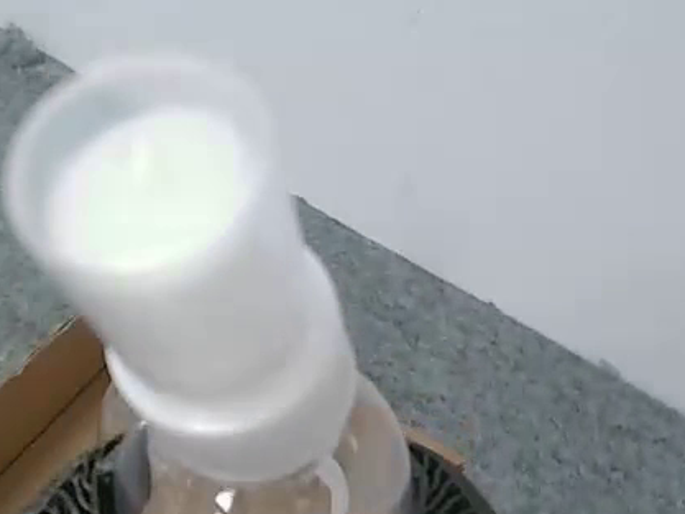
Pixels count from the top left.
How far off is point (x=257, y=91) from whoever took this picture?
Options: 191cm | 43cm | 91cm
43cm
Answer this for the image: point (x=395, y=289) closer to the camera than point (x=362, y=447)?
Options: No | Yes
No
Depth reading at point (x=491, y=30)?
Options: 17cm | 9cm | 36cm | 73cm
36cm
Is point (x=283, y=45) located more distant from the camera compared to point (x=376, y=506)?
Options: Yes | No
Yes
Tell me the distance between the camera and point (x=137, y=478).
Options: 11cm | 4cm | 7cm
11cm
Estimate the true distance between point (x=395, y=289) and point (x=283, y=45).
Options: 3cm | 7cm | 30cm | 15cm
15cm
